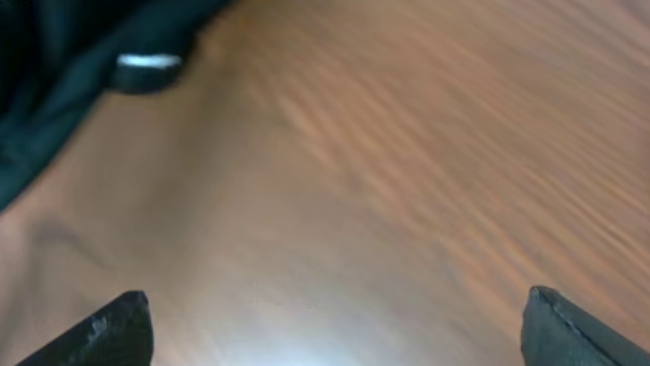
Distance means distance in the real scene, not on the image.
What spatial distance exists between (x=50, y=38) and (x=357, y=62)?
0.274m

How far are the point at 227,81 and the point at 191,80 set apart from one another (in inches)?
1.49

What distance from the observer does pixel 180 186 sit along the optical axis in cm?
42.7

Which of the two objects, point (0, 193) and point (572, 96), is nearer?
point (572, 96)

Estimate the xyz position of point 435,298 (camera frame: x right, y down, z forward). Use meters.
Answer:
(0.069, 0.072, 0.329)

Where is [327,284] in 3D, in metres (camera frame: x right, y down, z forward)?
(0.002, 0.068, 0.356)

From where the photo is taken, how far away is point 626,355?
69mm

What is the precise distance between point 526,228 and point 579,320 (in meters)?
0.262

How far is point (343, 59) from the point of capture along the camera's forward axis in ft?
1.366

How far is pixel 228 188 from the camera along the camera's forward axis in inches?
16.17

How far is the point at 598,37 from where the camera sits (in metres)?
0.349

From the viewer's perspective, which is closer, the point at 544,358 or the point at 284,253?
the point at 544,358

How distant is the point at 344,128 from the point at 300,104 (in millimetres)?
47

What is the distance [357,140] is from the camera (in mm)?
386

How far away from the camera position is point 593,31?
35.2cm

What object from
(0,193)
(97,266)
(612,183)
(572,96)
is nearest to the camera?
(612,183)

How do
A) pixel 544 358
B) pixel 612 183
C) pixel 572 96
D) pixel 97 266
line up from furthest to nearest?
pixel 97 266 → pixel 572 96 → pixel 612 183 → pixel 544 358

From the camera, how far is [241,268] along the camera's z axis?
0.382 metres

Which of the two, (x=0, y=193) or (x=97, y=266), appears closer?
(x=97, y=266)

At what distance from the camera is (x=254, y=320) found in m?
0.365

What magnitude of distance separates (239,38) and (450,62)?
0.636ft

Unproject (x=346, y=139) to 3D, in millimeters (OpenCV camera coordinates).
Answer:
(16, -34, 390)

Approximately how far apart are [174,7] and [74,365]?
44.8cm
